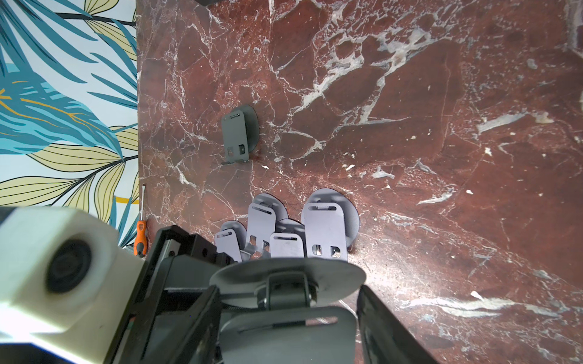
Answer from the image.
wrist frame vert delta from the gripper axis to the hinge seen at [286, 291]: 0.008 metres up
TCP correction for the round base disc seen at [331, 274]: 0.021 metres to the right, 0.007 metres up
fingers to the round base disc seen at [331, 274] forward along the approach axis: 0.006 metres
